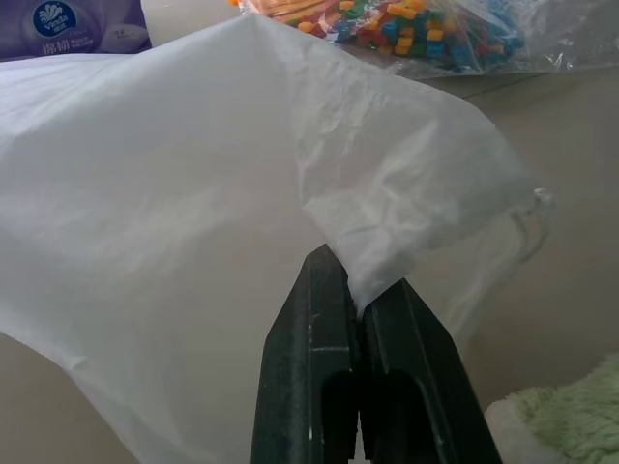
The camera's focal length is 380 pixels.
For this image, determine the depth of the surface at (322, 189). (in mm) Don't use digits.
Eighty-four millimetres
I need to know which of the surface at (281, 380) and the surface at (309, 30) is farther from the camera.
The surface at (309, 30)
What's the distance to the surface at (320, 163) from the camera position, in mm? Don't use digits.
Eighty-six millimetres
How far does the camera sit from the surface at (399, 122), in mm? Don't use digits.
Eighty-one millimetres
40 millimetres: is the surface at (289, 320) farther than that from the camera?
Yes
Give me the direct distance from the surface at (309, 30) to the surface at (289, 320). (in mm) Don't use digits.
Two hundred seventy-six millimetres
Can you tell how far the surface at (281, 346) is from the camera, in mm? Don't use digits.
Sixty-two millimetres
